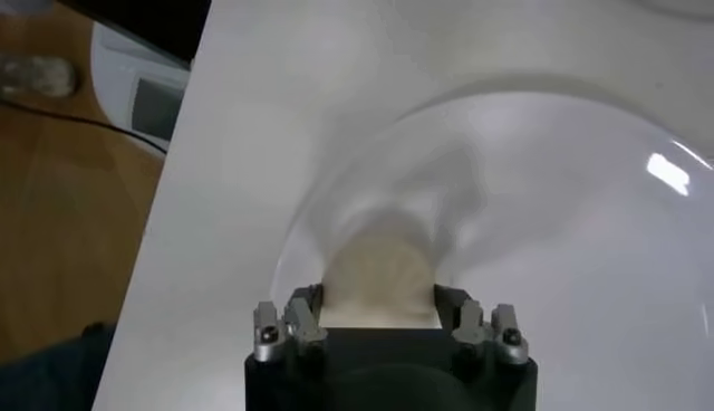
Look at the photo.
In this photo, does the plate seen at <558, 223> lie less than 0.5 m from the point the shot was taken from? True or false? True.
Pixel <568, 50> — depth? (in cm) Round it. 25 cm.
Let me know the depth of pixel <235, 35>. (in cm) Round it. 28 cm.
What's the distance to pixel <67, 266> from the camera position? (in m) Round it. 1.16 m.
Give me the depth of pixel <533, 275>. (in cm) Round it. 24 cm.
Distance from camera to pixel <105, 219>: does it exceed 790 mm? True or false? True.
